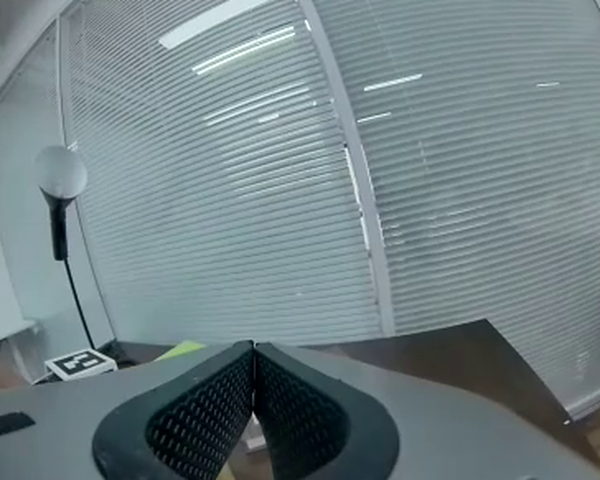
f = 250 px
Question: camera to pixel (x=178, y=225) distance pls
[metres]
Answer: 0.713 metres

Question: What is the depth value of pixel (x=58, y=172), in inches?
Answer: 16.3 inches

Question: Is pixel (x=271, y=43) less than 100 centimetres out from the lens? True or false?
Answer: true

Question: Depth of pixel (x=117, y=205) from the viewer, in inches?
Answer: 28.9 inches

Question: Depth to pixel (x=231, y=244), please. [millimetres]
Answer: 702 millimetres

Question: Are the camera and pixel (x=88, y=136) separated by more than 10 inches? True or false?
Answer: true

